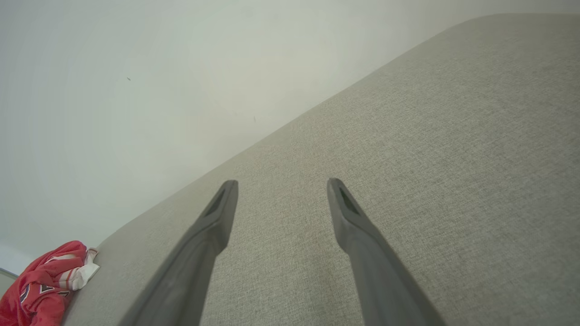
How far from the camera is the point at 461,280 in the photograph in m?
0.126

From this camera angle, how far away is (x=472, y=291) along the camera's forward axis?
12.1 cm

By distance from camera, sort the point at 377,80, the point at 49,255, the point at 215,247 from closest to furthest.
the point at 215,247 → the point at 377,80 → the point at 49,255

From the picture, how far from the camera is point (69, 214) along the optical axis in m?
0.751

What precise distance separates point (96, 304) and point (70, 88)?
0.529 m

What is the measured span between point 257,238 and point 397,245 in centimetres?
13.5

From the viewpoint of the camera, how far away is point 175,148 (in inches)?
24.67

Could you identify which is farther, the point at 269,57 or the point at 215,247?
the point at 269,57

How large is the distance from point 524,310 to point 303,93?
54.1 cm

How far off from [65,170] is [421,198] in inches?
36.73

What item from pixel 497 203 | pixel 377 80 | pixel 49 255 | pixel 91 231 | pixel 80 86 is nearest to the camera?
pixel 497 203

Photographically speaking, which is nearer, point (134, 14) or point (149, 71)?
point (134, 14)

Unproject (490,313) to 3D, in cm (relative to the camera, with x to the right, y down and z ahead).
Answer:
(10.6, 7.1, 11.1)

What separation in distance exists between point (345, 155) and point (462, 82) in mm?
148

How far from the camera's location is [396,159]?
20.6 centimetres

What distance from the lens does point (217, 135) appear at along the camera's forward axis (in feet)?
2.003

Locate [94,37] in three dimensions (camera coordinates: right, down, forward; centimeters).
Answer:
(-43.8, -31.8, 46.6)

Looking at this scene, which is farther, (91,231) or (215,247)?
(91,231)

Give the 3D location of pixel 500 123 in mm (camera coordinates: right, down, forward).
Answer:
(172, -46, 175)

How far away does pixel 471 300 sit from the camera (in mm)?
119

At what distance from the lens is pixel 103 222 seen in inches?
30.51

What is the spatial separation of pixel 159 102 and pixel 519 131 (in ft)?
2.174

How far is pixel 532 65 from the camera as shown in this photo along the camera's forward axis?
0.651 ft
